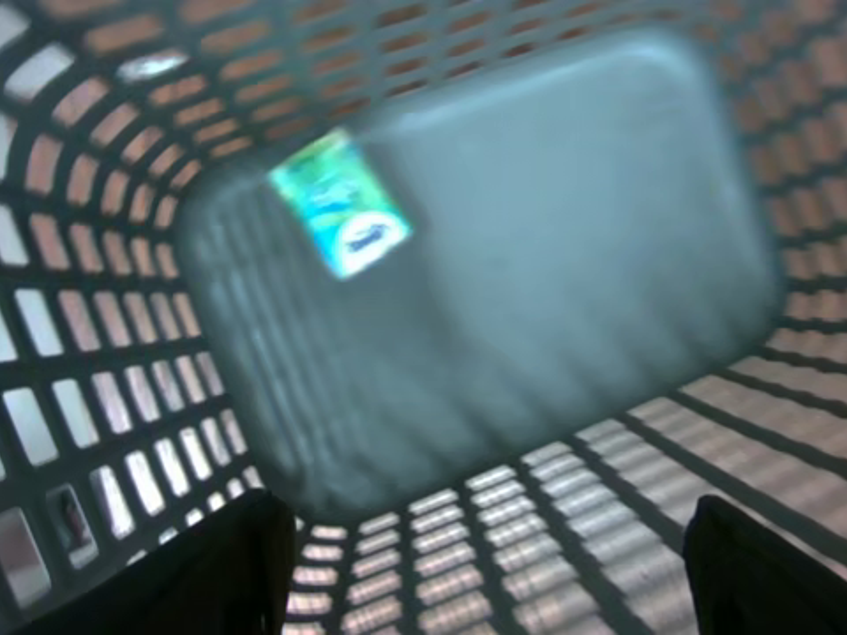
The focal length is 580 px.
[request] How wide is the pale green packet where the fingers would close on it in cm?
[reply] 4.7
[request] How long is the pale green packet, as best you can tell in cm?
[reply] 7.5
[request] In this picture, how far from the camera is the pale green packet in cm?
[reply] 32.5
